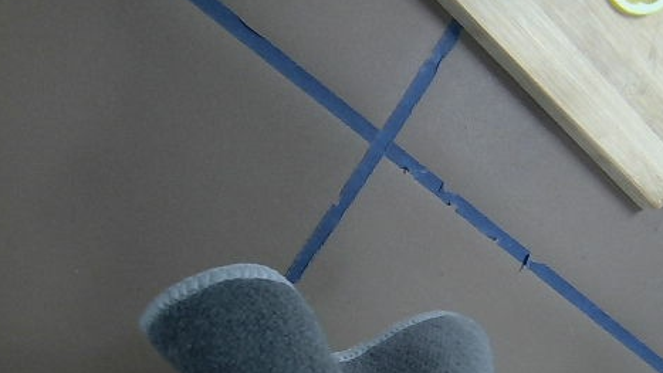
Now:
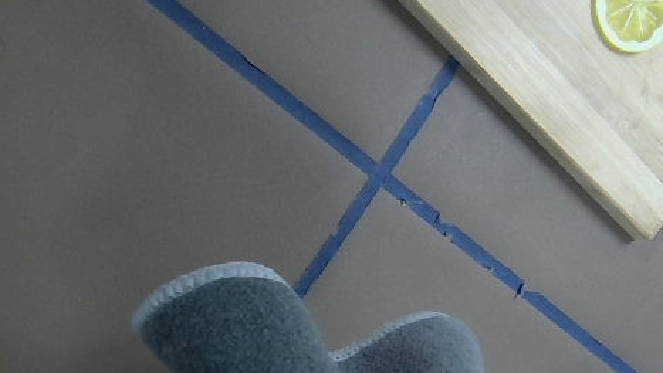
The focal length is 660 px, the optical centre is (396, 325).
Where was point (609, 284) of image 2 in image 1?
[617, 255]
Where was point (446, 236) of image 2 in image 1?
[450, 205]
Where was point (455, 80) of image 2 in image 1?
[457, 44]
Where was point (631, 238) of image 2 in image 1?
[639, 208]
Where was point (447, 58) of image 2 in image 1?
[450, 22]
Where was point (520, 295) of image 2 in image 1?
[526, 267]
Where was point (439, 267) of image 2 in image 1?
[443, 237]
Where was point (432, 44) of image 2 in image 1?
[434, 7]
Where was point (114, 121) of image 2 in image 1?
[109, 87]
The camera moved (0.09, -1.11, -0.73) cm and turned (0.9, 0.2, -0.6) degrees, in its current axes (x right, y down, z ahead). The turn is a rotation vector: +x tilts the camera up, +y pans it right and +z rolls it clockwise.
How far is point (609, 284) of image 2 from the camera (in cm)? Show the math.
Match in image 1: (617, 255)
Lens distortion: small
Corrected for the turn = (617, 255) rotated by (-0.9, -0.2, 0.6) degrees = (615, 268)
Parallax in y = 268 - 284 = -16 px
Pixels from centre = 268 - 325 = -57 px
Depth = (focal length · move down - pixels from centre · move ahead) / parallax = (660 · (-1.11) - (-57) · (-0.73)) / (-16) = (-732.6 - 41.61) / (-16) = -774.21 / (-16) = 48.4 cm
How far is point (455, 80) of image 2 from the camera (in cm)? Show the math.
Match in image 1: (457, 44)
Lens distortion: small
Corrected for the turn = (457, 44) rotated by (-0.9, -0.2, 0.6) degrees = (457, 57)
Parallax in y = 57 - 80 = -23 px
Pixels from centre = 57 - 325 = -268 px
Depth = (focal length · move down - pixels from centre · move ahead) / parallax = (660 · (-1.11) - (-268) · (-0.73)) / (-23) = (-732.6 - 195.64) / (-23) = -928.24 / (-23) = 40.4 cm
